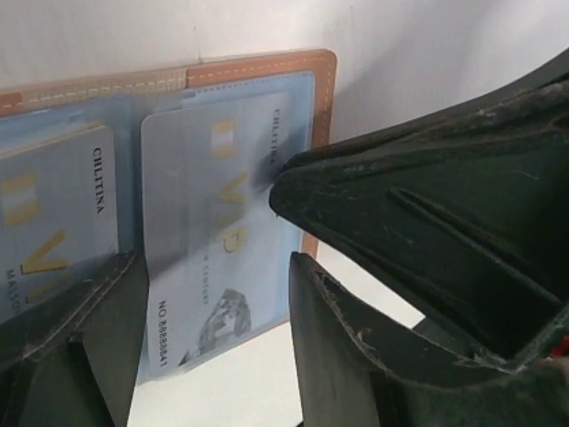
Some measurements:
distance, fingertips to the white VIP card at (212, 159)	0.029 m
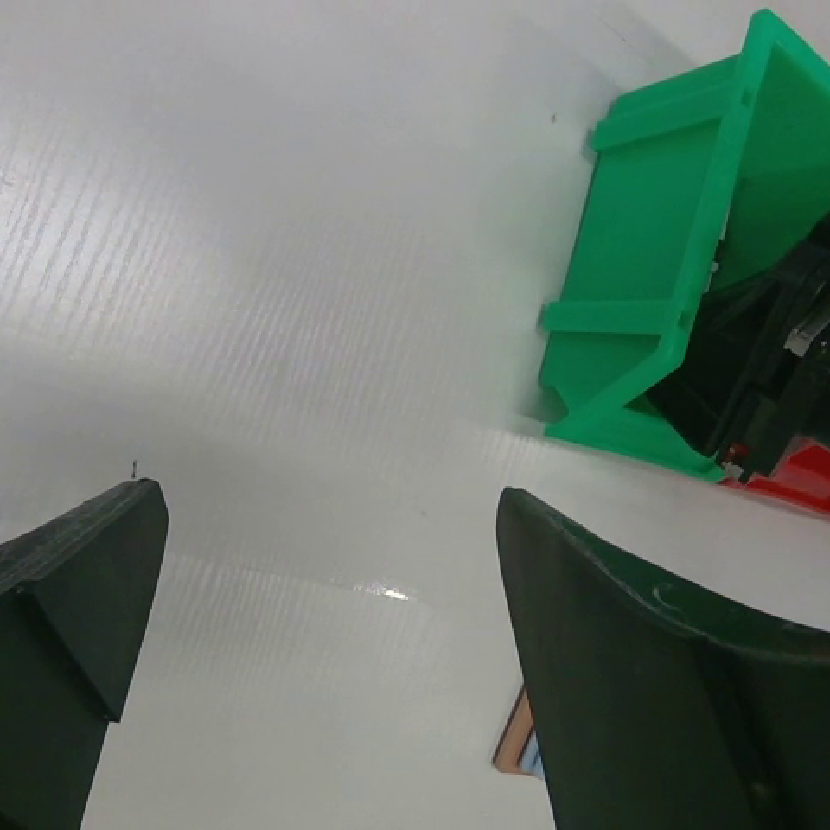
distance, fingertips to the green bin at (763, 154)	0.312 m
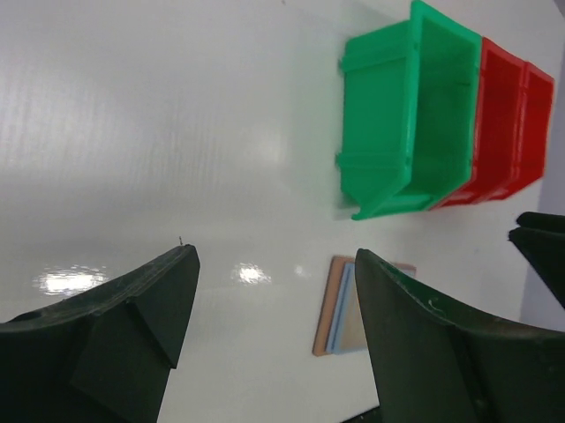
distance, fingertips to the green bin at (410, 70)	0.204 m
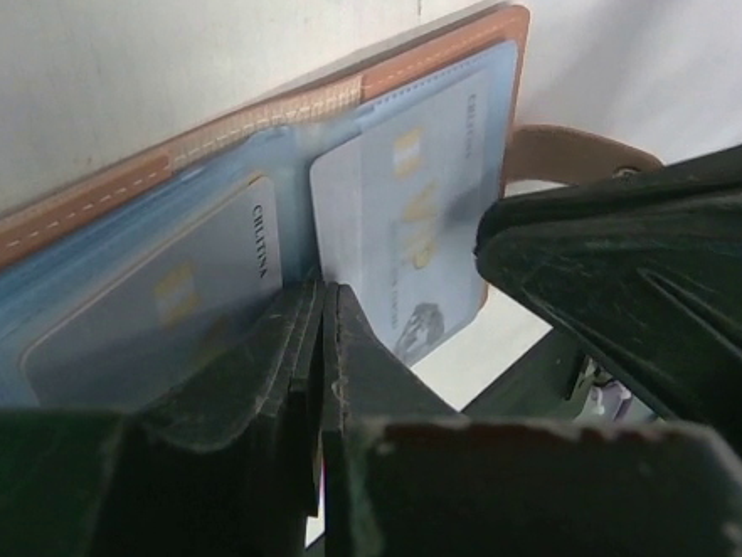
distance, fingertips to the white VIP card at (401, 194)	0.029 m
